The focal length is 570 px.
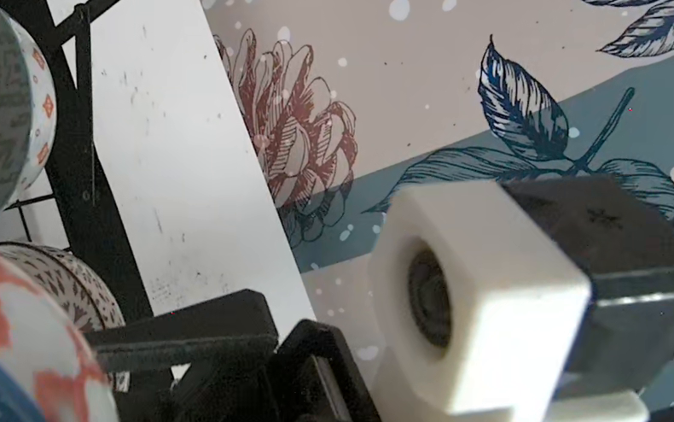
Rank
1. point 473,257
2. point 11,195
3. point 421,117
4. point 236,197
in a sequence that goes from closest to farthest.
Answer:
point 473,257, point 11,195, point 236,197, point 421,117

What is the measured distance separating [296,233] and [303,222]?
0.67 inches

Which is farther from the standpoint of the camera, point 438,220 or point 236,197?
point 236,197

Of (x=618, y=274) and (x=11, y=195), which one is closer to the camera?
(x=618, y=274)

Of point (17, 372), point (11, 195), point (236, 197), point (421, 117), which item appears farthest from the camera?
point (421, 117)

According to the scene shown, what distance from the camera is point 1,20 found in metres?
0.236

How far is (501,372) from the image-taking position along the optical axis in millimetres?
111

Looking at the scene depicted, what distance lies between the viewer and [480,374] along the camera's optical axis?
11.0 centimetres

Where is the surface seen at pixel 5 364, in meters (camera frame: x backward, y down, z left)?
(-0.076, 0.021, 0.048)

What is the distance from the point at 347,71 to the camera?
2.321 feet

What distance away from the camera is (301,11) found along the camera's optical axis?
2.330 feet

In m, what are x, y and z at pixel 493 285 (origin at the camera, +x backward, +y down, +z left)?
(-0.103, 0.011, -0.023)

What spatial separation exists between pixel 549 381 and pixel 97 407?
7.9 cm

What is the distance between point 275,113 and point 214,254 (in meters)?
0.258

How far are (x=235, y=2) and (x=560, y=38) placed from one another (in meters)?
0.370

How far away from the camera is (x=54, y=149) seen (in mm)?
348

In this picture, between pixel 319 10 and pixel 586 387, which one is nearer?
pixel 586 387

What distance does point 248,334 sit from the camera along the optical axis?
0.545 ft

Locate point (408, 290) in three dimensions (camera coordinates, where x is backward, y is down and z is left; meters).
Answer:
(-0.119, 0.014, -0.012)

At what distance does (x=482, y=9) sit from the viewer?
0.648m

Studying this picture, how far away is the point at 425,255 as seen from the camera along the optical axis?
114mm

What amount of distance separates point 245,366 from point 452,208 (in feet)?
0.283
